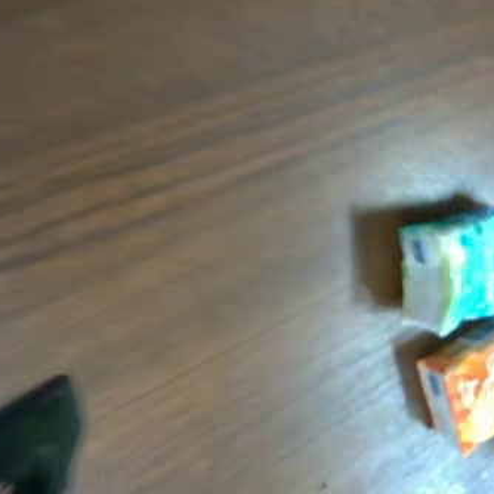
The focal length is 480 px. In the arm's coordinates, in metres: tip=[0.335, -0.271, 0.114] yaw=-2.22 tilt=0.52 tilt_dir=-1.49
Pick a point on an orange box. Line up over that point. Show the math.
Orange box: pixel (479, 376)
Where the gripper would land: (193, 274)
Offset right in the image: about 0.144 m
Offset up in the image: about -0.060 m
Image right, in the arm's axes = (cos(yaw), sin(yaw)) = (cos(-2.22), sin(-2.22)) = (-0.605, -0.797)
Image up, in the arm's axes = (-sin(yaw), cos(yaw)) = (0.797, -0.605)
Move = offset right * image right + offset up * image up = 0.144 * (-0.605, -0.797) + (-0.060) * (0.797, -0.605) = (-0.135, -0.078) m
Target = tip + move = (0.335, -0.271) + (-0.135, -0.078) = (0.200, -0.349) m
Distance to move = sqrt((-0.135)^2 + (-0.078)^2) = 0.156 m
Lined up before the move (within 0.02 m)? 0.156 >= 0.02, so no
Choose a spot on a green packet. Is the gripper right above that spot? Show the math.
Green packet: pixel (471, 252)
Where the gripper would land: (193, 274)
Offset right in the image: about 0.125 m
Offset up in the image: about 0.007 m
Image right, in the arm's axes = (cos(yaw), sin(yaw)) = (cos(-2.22), sin(-2.22)) = (-0.605, -0.797)
Image up, in the arm's axes = (-sin(yaw), cos(yaw)) = (0.797, -0.605)
Move = offset right * image right + offset up * image up = 0.125 * (-0.605, -0.797) + 0.007 * (0.797, -0.605) = (-0.070, -0.104) m
Target = tip + move = (0.335, -0.271) + (-0.070, -0.104) = (0.265, -0.375) m
Distance to move = sqrt((-0.070)^2 + (-0.104)^2) = 0.125 m
Lined up (within 0.02 m)? 0.125 >= 0.02, so no
